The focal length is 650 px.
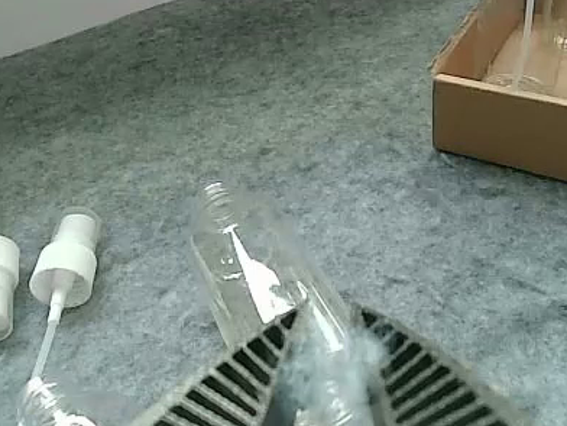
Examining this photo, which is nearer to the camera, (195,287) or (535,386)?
(535,386)

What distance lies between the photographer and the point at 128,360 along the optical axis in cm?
24.9

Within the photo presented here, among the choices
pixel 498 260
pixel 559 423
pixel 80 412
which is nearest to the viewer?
pixel 559 423

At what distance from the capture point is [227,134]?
34.4 centimetres

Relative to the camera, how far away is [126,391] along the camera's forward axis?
238 millimetres

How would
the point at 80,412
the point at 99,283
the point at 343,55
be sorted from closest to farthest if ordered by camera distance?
the point at 80,412, the point at 99,283, the point at 343,55

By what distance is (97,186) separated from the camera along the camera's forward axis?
1.072ft

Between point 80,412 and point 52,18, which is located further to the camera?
point 52,18

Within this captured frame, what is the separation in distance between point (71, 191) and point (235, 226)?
0.298 feet

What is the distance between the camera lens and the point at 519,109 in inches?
10.56

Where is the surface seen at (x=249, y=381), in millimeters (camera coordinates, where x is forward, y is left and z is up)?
(110, 6, -28)

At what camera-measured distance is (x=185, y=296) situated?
267 mm

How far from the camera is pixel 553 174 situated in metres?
0.283

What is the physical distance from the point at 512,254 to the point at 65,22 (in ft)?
1.072

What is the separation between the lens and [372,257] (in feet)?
0.879

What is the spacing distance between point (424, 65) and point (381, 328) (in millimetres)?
275

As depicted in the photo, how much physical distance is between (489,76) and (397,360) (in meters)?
0.265

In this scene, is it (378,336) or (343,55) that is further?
(343,55)

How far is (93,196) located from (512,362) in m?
0.206

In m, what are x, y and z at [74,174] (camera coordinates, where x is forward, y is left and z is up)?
(0.336, 0.103, 0.019)

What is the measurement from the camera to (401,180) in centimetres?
29.9

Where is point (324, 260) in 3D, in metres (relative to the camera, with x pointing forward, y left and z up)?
(0.271, -0.017, -0.020)

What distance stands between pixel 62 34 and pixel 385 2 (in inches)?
8.33
